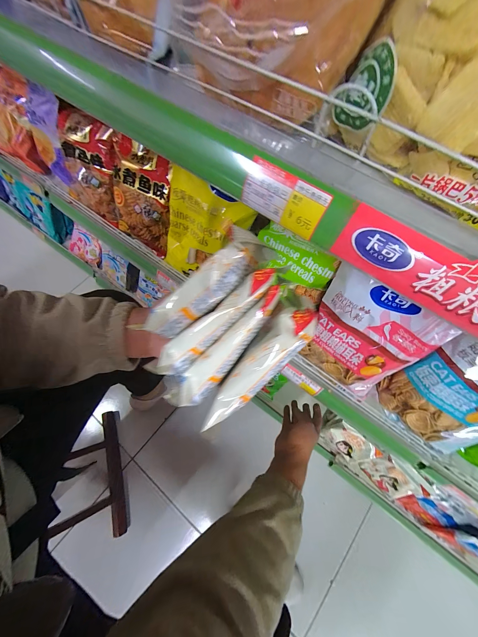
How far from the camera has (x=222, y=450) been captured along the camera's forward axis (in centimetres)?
75.5

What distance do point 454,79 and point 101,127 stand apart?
477mm

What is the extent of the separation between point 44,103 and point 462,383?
2.513ft

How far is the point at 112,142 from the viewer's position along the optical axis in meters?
0.390

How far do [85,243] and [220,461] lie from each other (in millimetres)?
816

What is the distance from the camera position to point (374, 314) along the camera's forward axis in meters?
0.262

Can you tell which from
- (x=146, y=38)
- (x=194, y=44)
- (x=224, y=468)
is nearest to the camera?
(x=194, y=44)

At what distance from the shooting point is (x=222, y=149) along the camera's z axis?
19.1cm

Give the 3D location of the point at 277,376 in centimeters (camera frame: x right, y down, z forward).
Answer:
(9.6, 14.3, 57.6)

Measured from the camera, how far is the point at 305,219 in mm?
183

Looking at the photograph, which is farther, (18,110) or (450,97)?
(18,110)

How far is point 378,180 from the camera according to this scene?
16.2 centimetres

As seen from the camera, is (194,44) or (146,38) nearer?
(194,44)

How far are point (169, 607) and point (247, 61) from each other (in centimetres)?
45.6

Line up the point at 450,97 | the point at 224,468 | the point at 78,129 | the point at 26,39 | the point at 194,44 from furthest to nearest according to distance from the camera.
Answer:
the point at 224,468
the point at 78,129
the point at 26,39
the point at 194,44
the point at 450,97

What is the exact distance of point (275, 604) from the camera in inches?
9.22

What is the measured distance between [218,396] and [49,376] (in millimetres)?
242

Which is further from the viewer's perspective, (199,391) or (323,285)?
(323,285)

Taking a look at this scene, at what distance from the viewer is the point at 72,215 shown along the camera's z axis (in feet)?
1.749

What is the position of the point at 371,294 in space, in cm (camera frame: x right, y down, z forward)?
(14.1, -2.6, 24.9)

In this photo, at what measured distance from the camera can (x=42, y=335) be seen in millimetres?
269

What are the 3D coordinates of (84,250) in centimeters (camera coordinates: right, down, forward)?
(-50.1, -22.0, 75.9)

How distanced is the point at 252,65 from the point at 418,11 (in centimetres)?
8.9
